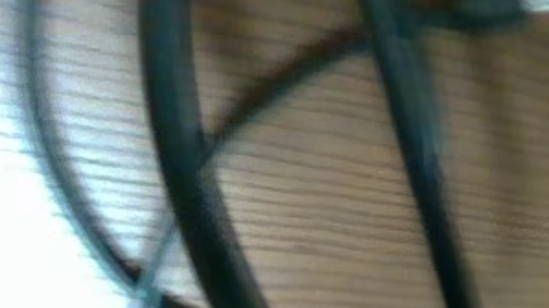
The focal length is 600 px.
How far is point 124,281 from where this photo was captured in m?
0.164

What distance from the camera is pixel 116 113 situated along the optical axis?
0.150 m

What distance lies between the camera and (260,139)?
0.529 feet

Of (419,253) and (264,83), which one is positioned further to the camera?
(419,253)

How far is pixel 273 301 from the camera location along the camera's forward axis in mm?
178

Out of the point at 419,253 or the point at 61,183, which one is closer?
the point at 61,183

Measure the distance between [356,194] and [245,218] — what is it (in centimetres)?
3.3

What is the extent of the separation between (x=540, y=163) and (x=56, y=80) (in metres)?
0.144

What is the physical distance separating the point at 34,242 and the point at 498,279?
0.144 meters

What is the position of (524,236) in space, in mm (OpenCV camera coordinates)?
(86, 28, 195)

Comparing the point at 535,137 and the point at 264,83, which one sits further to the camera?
the point at 535,137

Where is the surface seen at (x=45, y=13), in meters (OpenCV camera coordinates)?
(-0.049, -0.030, 0.141)

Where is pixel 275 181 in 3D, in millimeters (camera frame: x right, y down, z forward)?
(1, 8, 166)

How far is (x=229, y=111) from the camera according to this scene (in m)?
0.157

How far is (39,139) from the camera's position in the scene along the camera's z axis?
0.486 ft

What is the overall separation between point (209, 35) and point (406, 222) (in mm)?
81

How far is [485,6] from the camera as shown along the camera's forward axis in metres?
0.165

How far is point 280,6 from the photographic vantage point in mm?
152

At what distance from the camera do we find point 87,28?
0.143m

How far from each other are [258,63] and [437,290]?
0.097m

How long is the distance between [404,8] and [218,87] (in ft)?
0.176
